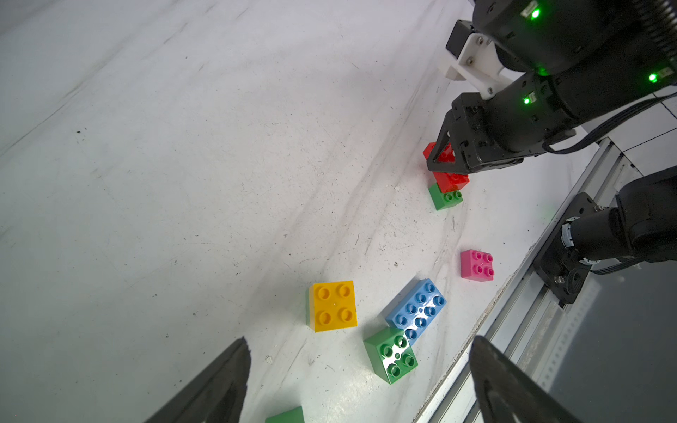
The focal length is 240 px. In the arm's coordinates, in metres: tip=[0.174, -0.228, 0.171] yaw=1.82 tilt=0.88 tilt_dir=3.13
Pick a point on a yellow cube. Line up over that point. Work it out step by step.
Yellow cube: at (332, 306)
Spot straight below the gripper: (316, 332)
Error right in the picture ≈ 0.011 m
Error up in the picture ≈ 0.017 m
Picture right, in the arm's axes = (cos(yaw), sin(yaw)) = (cos(1.82), sin(1.82)) = (-0.247, 0.969)
Picture up, in the arm's axes = (-sin(yaw), cos(yaw)) = (-0.969, -0.247)
Move = error right * picture right + error up * picture up = 0.011 * (-0.247, 0.969) + 0.017 * (-0.969, -0.247) = (-0.019, 0.006) m
Target = tip + move = (0.174, -0.228) + (-0.019, 0.006) = (0.155, -0.222) m
Distance to move = sqrt((-0.019)^2 + 0.006^2) = 0.01992 m
Already lined up (within 0.02 m)? 0.01992 < 0.02, so yes
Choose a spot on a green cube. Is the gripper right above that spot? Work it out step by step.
Green cube: at (445, 197)
Spot straight below the gripper: (316, 332)
Error right in the picture ≈ 0.168 m
Error up in the picture ≈ 0.140 m
Picture right, in the arm's axes = (cos(yaw), sin(yaw)) = (cos(1.82), sin(1.82)) = (-0.247, 0.969)
Picture up, in the arm's axes = (-sin(yaw), cos(yaw)) = (-0.969, -0.247)
Move = error right * picture right + error up * picture up = 0.168 * (-0.247, 0.969) + 0.140 * (-0.969, -0.247) = (-0.177, 0.128) m
Target = tip + move = (0.174, -0.228) + (-0.177, 0.128) = (-0.003, -0.100) m
Distance to move = sqrt((-0.177)^2 + 0.128^2) = 0.218 m
Lined up (within 0.02 m)? 0.218 >= 0.02, so no
